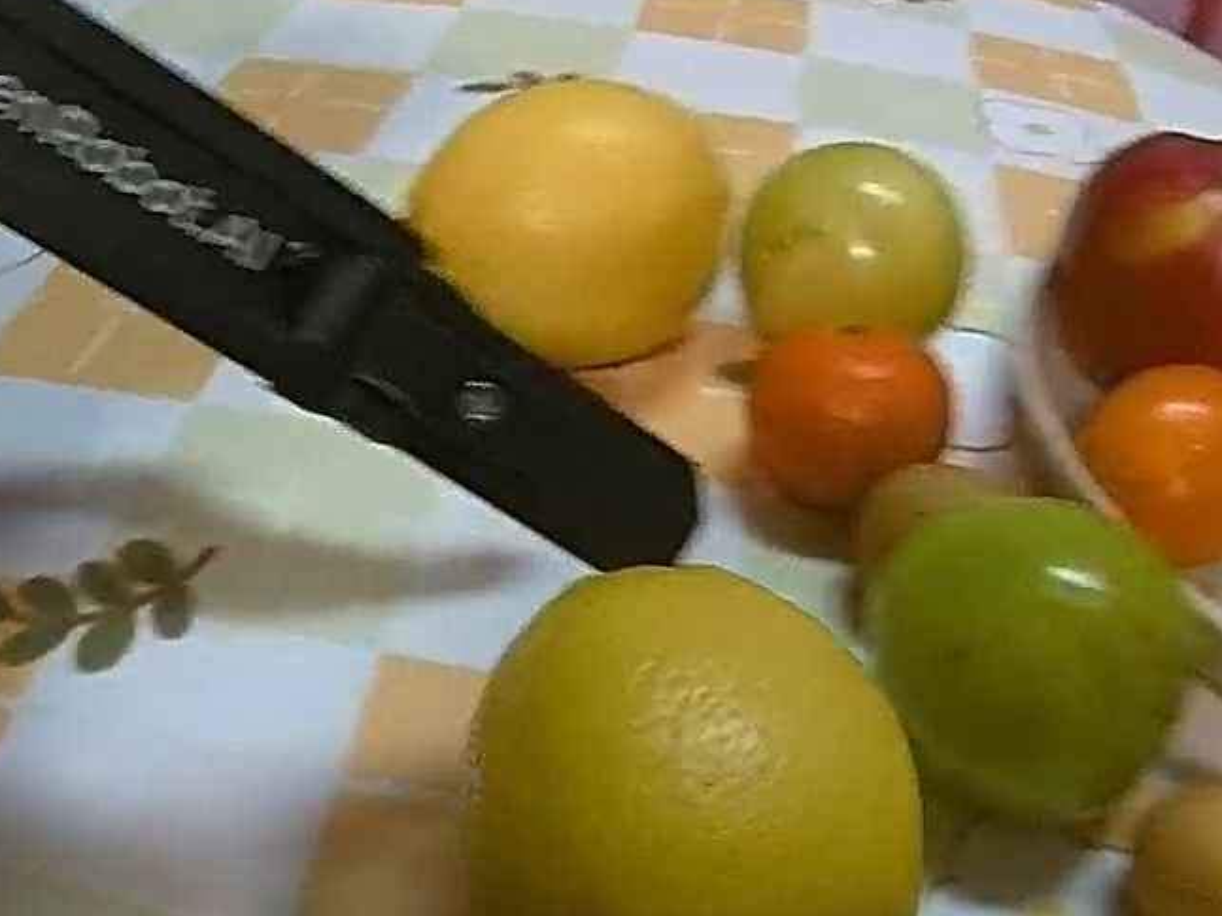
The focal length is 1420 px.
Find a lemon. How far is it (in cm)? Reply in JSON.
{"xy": [694, 797], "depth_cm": 12.7}
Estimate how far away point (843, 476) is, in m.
0.239
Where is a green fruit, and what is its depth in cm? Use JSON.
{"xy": [1030, 635], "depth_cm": 18.5}
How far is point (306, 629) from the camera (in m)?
0.221
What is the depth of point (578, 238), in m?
0.243
